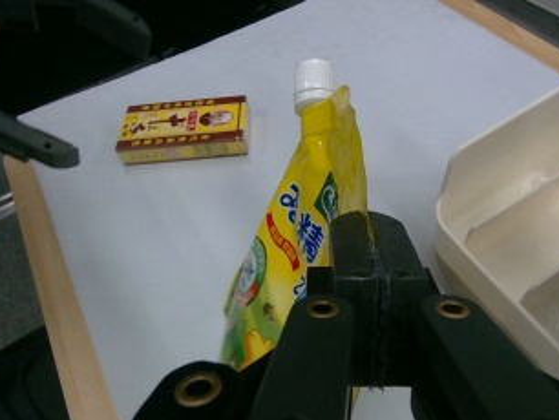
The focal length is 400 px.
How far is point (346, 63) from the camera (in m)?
0.445
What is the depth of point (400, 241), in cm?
9.6
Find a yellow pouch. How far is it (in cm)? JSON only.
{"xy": [322, 189], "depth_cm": 15.4}
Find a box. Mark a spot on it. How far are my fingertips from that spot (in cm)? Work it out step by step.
Where the fingertips would meet: pixel (358, 242), depth ≈ 11.2 cm
Box: pixel (185, 130), depth ≈ 37.0 cm
Forward = object depth - fingertip depth = 37.0 - 11.2 = 25.8 cm
Right of the fingertips ≈ -14.2 cm
Down from the fingertips ≈ -8.9 cm
Distance = √(forward² + right² + down²) = √(25.8² + (-14.2)² + (-8.9)²) = 30.8 cm
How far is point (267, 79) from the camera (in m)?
0.439
